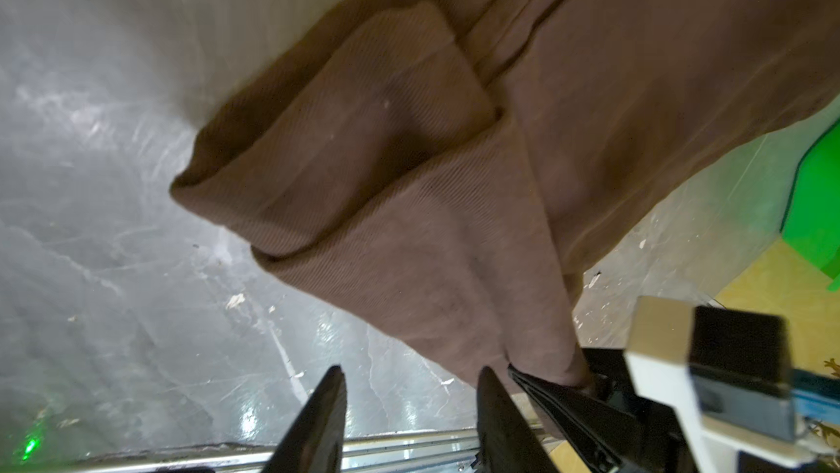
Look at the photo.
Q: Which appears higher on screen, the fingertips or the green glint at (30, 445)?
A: the fingertips
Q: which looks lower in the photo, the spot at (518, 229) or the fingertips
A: the fingertips
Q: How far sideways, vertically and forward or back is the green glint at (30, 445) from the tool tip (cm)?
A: left by 17.8, down by 7.9, forward by 2.7
